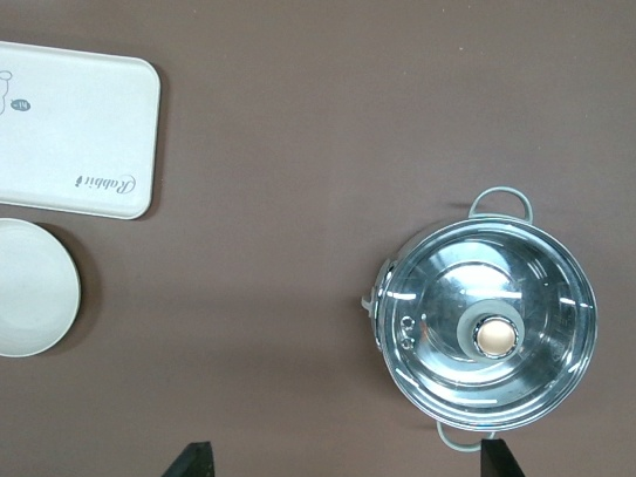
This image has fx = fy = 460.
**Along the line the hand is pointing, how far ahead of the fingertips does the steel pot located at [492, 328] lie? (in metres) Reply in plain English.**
In the gripper's forward direction, the gap from the tips to the steel pot located at [492, 328] measures 0.282 m.

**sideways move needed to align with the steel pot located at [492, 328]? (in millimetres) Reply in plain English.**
The side-to-side move that centers the gripper on the steel pot located at [492, 328] is 127 mm to the right.

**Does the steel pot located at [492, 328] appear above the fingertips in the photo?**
Yes.

